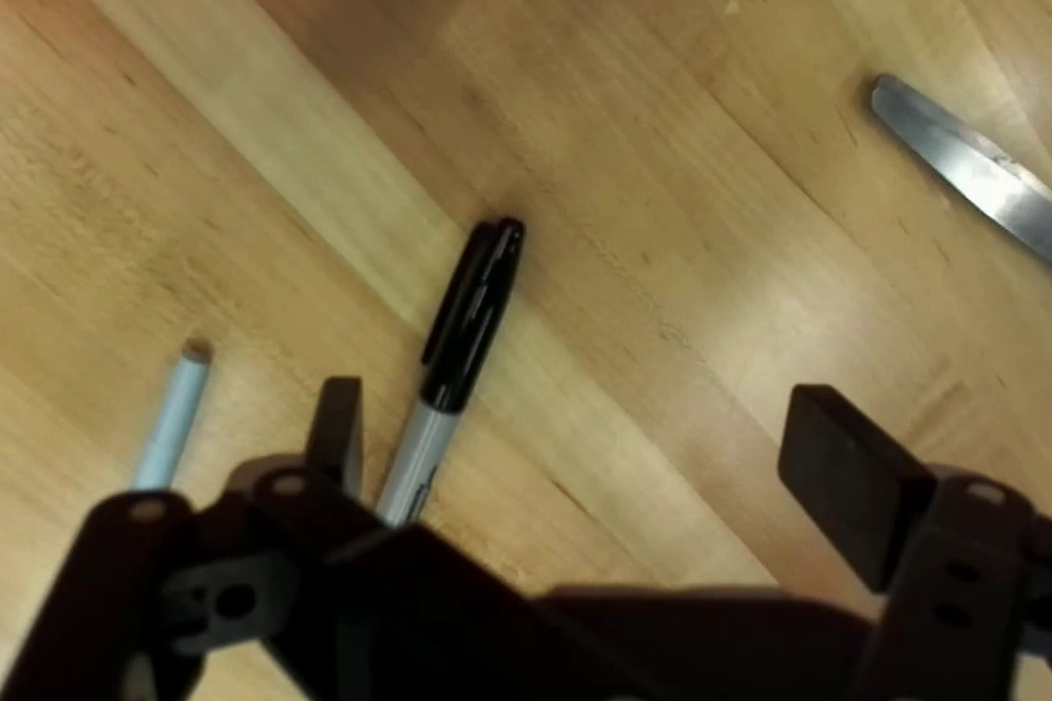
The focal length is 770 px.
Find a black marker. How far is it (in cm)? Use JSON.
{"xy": [474, 322], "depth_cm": 19.0}
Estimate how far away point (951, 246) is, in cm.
21.4
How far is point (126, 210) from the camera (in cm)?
18.2
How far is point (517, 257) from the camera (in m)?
0.189
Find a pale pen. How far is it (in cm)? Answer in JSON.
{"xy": [173, 420], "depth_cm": 18.8}
